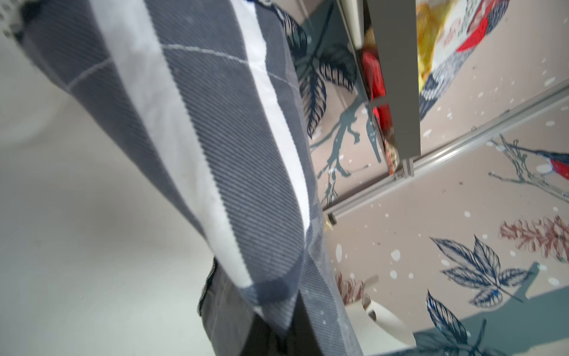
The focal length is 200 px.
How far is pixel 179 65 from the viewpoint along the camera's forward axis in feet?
0.200

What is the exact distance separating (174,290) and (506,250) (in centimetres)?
83.7

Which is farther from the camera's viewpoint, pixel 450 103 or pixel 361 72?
pixel 450 103

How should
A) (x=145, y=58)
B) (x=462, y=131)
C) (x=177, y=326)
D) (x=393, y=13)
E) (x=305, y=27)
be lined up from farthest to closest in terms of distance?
(x=462, y=131)
(x=305, y=27)
(x=177, y=326)
(x=393, y=13)
(x=145, y=58)

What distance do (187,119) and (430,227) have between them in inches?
32.88

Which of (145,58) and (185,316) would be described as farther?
(185,316)

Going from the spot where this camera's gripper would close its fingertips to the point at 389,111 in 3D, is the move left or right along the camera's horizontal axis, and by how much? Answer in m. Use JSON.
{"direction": "right", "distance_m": 0.157}

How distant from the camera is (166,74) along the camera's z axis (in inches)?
2.38

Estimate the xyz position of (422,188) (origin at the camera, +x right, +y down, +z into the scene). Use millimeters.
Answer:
(514, 49, 727)

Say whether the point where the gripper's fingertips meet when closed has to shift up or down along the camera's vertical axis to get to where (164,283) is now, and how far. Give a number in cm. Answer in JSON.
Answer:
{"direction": "down", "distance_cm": 7.9}

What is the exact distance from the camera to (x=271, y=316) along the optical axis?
0.068m

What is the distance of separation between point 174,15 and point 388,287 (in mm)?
844

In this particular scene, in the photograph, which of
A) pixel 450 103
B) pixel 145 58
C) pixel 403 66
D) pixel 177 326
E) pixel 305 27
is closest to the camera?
pixel 145 58

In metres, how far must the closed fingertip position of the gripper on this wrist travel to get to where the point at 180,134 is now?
0.077

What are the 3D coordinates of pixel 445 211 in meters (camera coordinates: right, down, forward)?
(0.550, 0.118, 0.668)

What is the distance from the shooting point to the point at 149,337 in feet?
0.702

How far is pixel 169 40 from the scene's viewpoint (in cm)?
6.1

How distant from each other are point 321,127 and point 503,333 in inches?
27.18

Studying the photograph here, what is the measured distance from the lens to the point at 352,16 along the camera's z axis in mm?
186

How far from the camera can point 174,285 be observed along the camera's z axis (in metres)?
0.261

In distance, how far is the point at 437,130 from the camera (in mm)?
650

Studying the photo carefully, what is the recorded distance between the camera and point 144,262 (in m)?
0.245

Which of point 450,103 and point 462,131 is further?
point 462,131

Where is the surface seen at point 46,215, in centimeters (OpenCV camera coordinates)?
(-23.0, 3.8, 19.4)

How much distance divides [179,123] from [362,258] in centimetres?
83.5

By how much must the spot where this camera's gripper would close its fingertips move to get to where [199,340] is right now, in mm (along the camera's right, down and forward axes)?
(-105, 147, 158)

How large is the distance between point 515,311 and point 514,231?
198 millimetres
